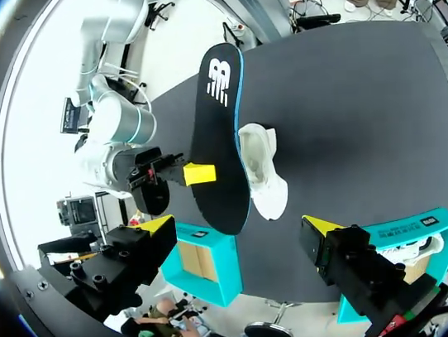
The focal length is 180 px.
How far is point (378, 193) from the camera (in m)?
0.370
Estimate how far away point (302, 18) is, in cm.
71.4
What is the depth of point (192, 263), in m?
0.713
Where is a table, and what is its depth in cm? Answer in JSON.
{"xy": [372, 115], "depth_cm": 38.3}
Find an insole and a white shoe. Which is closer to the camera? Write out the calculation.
Insole: at (220, 132), depth: about 20.5 cm
White shoe: at (262, 169), depth: about 43.9 cm
Compare the depths: 20.5 < 43.9
Answer: insole
